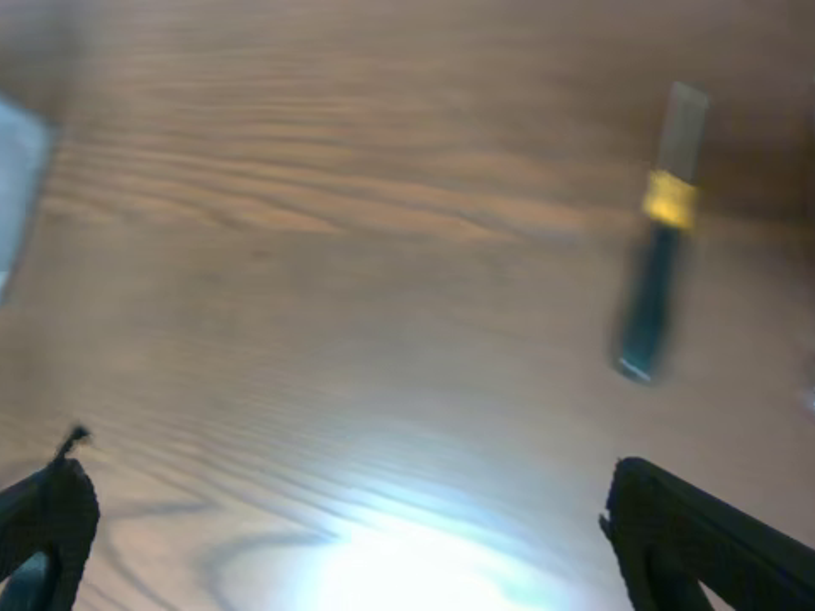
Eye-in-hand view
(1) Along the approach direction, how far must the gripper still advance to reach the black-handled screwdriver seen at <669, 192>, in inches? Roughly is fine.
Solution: 8 in along the approach axis.
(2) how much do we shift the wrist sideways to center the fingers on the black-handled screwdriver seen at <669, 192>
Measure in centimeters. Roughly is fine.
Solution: Approximately 16 cm right.
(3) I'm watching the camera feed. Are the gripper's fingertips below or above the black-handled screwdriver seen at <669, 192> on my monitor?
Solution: In the image, the gripper's fingertips are below the black-handled screwdriver seen at <669, 192>.
